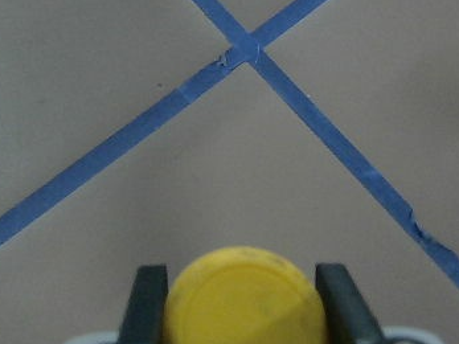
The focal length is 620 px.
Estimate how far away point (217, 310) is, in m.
0.14
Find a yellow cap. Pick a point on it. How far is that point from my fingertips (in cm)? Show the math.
Where the fingertips would meet: pixel (239, 303), depth ≈ 16.0 cm
Yellow cap: pixel (242, 326), depth ≈ 13.5 cm
Ahead = object depth − fingertip depth = 13.5 − 16.0 = -2.5 cm
Right of the fingertips ≈ -0.1 cm
Down from the fingertips ≈ -0.4 cm
Total distance = √(ahead² + right² + down²) = √((-2.5)² + (-0.1)² + (-0.4)²) = 2.5 cm
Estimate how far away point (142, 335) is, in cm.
12.3
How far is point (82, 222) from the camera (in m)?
0.26
